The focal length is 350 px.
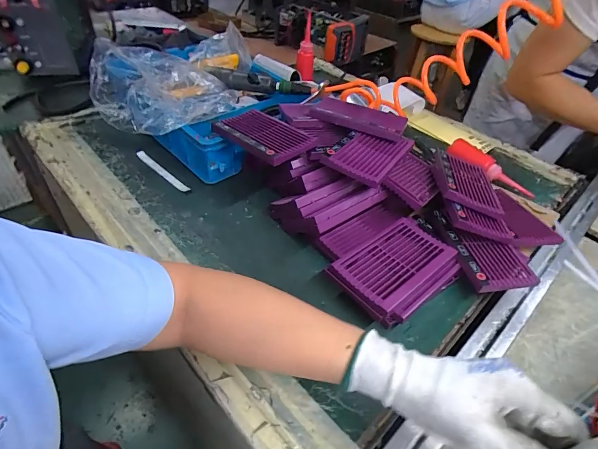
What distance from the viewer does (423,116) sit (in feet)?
2.698

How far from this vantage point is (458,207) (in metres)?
0.496

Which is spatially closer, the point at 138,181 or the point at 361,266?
the point at 361,266

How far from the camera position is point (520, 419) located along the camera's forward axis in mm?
228

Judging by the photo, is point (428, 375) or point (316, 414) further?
point (316, 414)

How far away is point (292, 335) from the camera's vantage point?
28.4cm

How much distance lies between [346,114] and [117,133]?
431 millimetres

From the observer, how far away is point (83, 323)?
238 mm

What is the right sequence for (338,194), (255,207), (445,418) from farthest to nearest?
(255,207) > (338,194) > (445,418)

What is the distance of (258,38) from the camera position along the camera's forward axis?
1971 mm

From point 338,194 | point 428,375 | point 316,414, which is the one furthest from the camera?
point 338,194

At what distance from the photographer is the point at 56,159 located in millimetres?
586

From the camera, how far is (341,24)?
1681 mm

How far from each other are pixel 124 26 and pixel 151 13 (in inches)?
13.97

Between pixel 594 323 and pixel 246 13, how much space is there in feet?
7.203

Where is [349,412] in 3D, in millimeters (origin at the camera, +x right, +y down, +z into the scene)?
(50, 187, 347)

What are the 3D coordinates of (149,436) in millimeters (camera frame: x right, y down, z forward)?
(-425, 599, 990)

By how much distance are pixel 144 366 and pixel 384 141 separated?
95.9cm

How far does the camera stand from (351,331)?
29.0 centimetres

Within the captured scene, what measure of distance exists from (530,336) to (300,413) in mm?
316

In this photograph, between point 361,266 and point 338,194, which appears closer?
point 361,266

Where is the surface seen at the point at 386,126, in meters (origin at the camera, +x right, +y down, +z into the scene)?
(0.133, -0.149, 0.532)

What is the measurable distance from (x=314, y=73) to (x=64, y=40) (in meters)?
0.604
